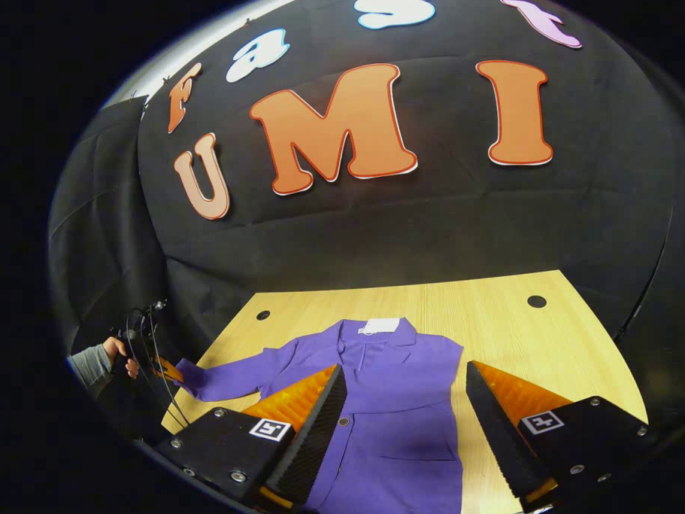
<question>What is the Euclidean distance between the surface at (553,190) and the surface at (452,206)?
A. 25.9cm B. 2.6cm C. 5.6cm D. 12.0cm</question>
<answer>A</answer>
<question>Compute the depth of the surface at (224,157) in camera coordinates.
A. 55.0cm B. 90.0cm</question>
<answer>A</answer>
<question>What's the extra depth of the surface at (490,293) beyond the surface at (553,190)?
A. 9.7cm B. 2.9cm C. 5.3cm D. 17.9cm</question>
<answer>D</answer>
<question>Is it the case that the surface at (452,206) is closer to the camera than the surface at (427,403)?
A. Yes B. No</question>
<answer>B</answer>
